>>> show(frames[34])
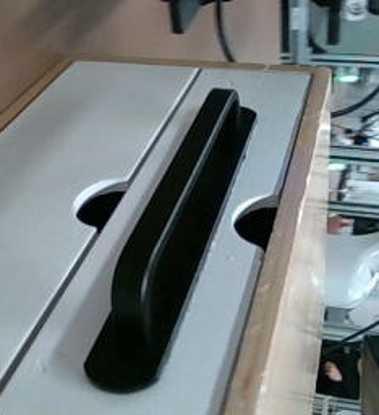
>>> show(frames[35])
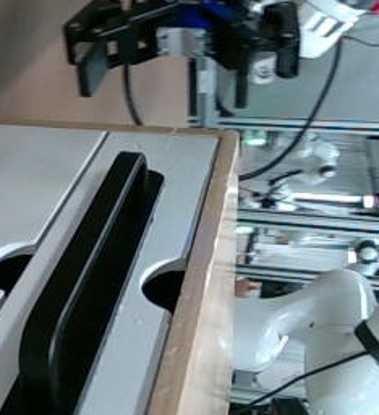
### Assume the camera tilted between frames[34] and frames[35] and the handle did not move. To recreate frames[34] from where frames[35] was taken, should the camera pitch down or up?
down

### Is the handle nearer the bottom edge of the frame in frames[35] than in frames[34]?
yes

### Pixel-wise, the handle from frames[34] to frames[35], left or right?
left

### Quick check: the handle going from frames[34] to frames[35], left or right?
left

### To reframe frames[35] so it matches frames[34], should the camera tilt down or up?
down

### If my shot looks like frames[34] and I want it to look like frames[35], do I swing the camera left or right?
right

